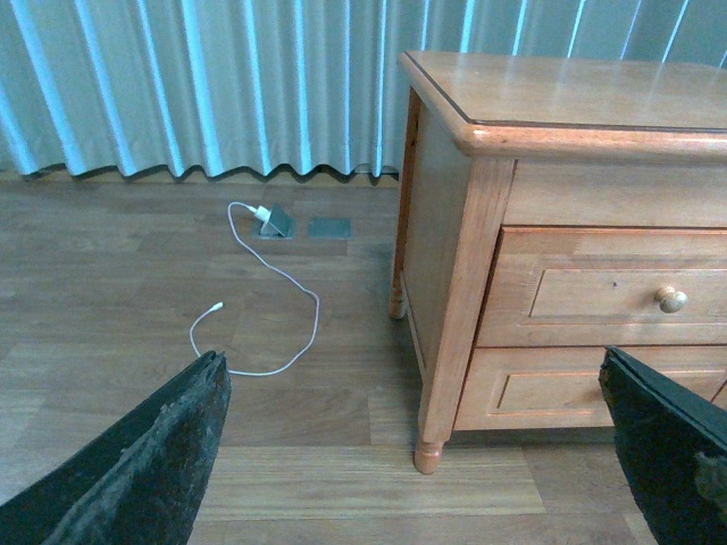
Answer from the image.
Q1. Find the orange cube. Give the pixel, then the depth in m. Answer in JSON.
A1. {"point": null, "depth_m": null}

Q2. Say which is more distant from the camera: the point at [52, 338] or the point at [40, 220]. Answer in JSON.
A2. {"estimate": "point at [40, 220]"}

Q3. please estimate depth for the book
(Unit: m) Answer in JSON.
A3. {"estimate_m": null}

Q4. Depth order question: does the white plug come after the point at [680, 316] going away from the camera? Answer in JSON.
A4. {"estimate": true}

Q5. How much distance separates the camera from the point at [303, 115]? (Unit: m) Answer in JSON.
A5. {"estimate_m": 1.480}

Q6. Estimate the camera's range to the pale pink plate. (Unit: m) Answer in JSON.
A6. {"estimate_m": null}

